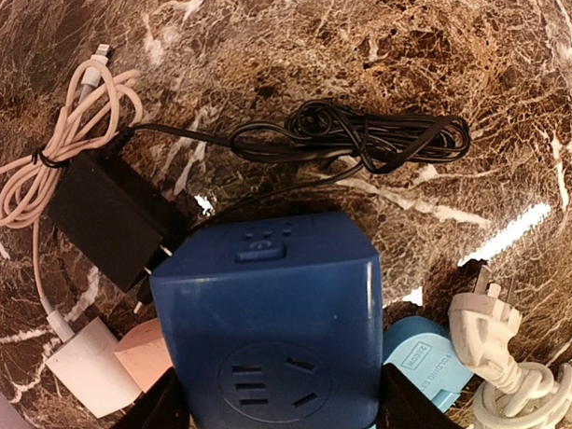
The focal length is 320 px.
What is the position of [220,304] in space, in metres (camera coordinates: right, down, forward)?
(-0.015, 0.021, 0.073)

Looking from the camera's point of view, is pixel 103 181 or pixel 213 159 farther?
pixel 213 159

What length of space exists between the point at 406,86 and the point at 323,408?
0.12m

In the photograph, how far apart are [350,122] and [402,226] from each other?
4.9cm

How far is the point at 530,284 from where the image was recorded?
134 millimetres

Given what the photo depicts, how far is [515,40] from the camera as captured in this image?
0.11 m

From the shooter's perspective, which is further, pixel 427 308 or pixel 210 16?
pixel 427 308

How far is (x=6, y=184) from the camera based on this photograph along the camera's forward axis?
0.11 metres

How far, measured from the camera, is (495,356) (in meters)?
0.11

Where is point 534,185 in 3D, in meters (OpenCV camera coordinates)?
(0.121, -0.014, 0.124)

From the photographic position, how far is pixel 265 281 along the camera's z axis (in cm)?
7.2

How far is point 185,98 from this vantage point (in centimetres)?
12.1

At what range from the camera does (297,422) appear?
0.258 feet

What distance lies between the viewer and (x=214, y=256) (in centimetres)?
8.4

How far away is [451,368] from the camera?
125mm

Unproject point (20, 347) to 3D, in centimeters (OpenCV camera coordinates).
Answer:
(-18.0, 9.1, 15.2)

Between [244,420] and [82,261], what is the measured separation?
113 mm

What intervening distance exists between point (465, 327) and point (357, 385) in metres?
0.06

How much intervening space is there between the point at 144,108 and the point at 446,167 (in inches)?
5.15

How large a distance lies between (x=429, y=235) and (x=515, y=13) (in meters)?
0.12
